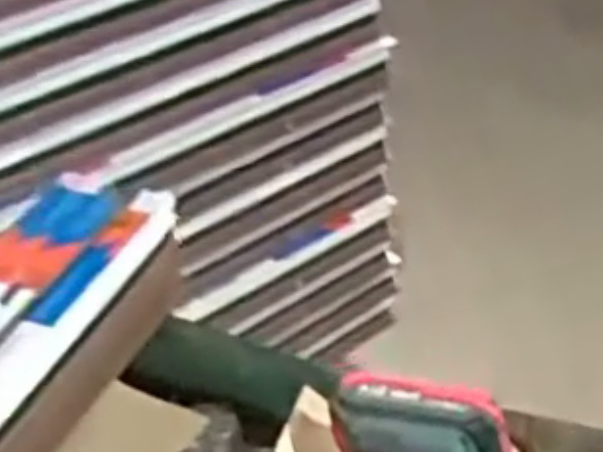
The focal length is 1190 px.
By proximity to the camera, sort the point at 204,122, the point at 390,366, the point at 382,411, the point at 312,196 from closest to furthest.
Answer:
the point at 382,411, the point at 204,122, the point at 312,196, the point at 390,366

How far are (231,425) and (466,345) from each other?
1384mm

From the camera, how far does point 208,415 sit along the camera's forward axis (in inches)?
37.97

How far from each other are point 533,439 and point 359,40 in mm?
865

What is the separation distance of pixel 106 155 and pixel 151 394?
1.613ft

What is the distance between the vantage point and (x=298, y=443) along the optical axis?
83.3cm

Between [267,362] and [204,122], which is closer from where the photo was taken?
[267,362]

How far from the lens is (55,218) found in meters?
0.965

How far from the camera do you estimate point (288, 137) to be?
1.614 metres

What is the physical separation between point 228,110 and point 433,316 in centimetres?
69.2

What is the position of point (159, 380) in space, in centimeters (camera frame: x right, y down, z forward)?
(-11.8, 12.9, 99.7)

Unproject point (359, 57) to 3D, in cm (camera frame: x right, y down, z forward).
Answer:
(7.9, -23.0, 163.3)

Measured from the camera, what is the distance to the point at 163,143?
4.866 feet

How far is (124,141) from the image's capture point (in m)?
1.441

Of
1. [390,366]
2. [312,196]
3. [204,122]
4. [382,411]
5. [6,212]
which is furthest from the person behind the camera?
[390,366]

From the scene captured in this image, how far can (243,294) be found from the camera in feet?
5.511

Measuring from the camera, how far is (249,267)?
1.657 meters

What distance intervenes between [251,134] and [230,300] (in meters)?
0.251

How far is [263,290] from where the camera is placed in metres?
1.701

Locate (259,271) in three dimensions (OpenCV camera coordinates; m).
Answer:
(-0.058, 0.063, 1.670)

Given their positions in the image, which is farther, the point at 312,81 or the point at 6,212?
the point at 312,81

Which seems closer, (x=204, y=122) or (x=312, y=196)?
(x=204, y=122)

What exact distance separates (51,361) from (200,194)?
714 millimetres
